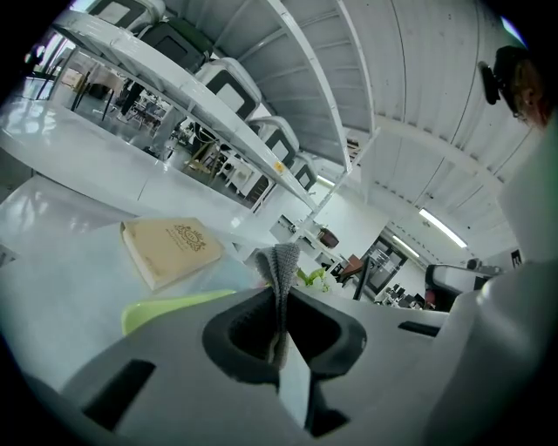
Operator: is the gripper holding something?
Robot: yes, it's got a piece of grey fabric between its fingers.
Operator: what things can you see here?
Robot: a tan book-like box, a grey cloth in the gripper, something lime green, a white table, a shelf with bins, and ceiling lights.
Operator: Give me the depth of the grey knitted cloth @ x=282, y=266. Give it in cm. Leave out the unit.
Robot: 9.8
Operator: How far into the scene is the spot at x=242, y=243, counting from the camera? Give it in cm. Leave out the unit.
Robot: 73.1
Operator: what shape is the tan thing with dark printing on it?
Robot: a flat rectangular block
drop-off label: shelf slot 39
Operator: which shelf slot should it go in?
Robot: slot 39
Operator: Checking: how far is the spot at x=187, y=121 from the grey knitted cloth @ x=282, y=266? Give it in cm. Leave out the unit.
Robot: 562.9
